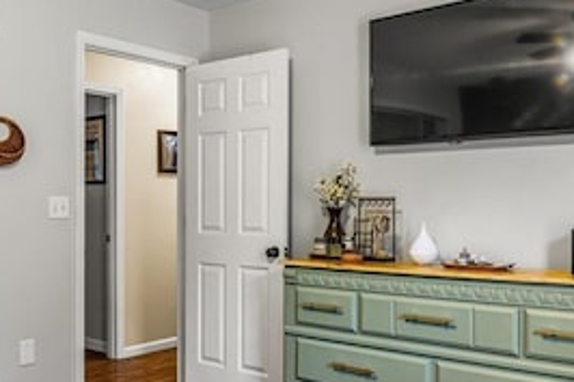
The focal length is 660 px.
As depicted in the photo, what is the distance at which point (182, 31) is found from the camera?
13.9 feet

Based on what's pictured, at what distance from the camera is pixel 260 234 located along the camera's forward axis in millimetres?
3846

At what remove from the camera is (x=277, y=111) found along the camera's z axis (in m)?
3.80

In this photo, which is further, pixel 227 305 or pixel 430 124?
pixel 227 305

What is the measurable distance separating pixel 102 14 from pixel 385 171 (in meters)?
1.81

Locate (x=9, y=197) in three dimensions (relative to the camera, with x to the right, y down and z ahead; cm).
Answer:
(-140, 4, 327)

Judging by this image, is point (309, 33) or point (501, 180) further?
point (309, 33)

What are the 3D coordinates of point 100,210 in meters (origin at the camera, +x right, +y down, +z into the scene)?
(-1.54, 0.17, 5.37)

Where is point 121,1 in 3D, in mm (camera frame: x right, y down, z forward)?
(-962, -1090, 3857)

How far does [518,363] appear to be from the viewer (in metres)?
2.60

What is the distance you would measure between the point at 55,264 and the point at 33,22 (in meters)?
1.26

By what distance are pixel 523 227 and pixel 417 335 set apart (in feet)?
2.38

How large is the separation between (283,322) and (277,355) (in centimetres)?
45

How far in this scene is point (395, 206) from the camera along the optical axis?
11.5 ft

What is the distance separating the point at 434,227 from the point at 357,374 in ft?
2.78

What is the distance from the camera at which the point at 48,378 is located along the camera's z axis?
11.1ft

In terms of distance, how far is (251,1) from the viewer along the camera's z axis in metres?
4.19

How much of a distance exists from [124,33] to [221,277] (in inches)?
60.9

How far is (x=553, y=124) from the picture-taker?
290cm

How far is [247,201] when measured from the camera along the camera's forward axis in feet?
12.8
